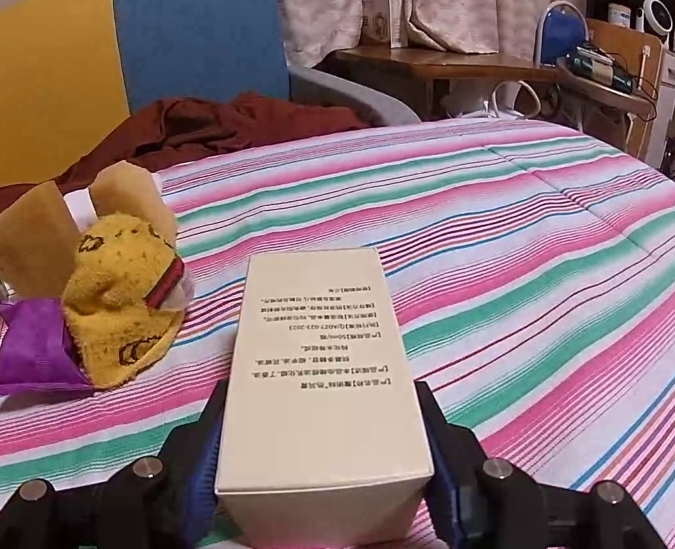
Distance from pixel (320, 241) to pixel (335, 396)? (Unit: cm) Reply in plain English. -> The straight-line distance between pixel (335, 396) and pixel (320, 241) is 16.5 centimetres.
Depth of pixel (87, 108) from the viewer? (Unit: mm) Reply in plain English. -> The distance between the lens and pixel (87, 108) is 706 millimetres.
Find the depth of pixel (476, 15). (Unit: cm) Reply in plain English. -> From where the picture was taken, pixel (476, 15) is about 108.7 centimetres away.
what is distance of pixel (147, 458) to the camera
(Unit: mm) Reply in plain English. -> The distance between the lens and pixel (147, 458) is 76 millimetres.
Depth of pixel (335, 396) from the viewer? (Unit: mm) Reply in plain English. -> The estimated depth of pixel (335, 396) from the camera is 100 millimetres.
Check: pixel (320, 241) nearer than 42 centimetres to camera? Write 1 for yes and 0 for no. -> 1
